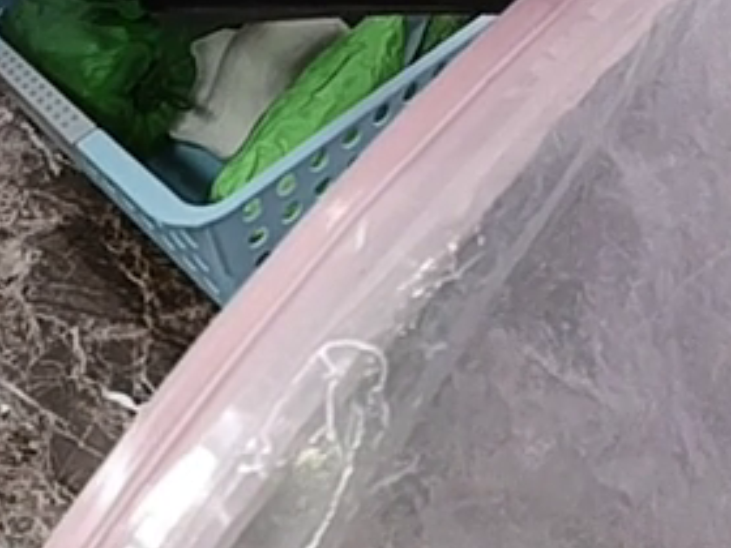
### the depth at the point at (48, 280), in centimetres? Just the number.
36.7

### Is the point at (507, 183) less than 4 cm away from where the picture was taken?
No

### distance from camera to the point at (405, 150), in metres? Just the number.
0.096

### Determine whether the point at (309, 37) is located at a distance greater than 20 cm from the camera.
Yes

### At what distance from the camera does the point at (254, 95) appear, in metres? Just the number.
0.384

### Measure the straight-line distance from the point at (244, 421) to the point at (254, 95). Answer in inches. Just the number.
12.4

